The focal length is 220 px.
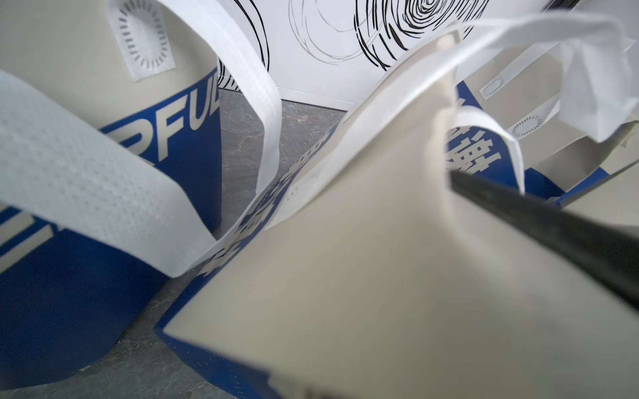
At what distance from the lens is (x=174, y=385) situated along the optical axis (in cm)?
20.0

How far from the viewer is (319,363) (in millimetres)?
47

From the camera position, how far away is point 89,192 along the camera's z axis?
6.2cm

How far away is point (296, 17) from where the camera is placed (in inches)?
17.13

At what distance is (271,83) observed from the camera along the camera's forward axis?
11.6 centimetres

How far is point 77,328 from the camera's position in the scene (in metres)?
0.151

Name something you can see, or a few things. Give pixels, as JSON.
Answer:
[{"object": "bag", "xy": [363, 276]}]

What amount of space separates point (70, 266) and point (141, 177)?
0.101 m

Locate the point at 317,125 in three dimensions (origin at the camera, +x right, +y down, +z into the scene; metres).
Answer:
(0.000, -0.156, 0.491)

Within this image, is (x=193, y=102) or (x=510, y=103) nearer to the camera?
(x=193, y=102)

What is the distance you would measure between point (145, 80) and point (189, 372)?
23.0 cm

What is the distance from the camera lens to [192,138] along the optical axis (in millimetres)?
160

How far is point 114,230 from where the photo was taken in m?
0.067

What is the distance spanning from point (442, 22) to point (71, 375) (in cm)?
77.3

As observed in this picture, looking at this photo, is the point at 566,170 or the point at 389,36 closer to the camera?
the point at 566,170

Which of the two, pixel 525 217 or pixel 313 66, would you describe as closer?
pixel 525 217

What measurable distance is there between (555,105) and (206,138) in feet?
1.139

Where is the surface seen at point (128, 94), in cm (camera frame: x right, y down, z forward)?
(-8.9, -4.7, 10.5)
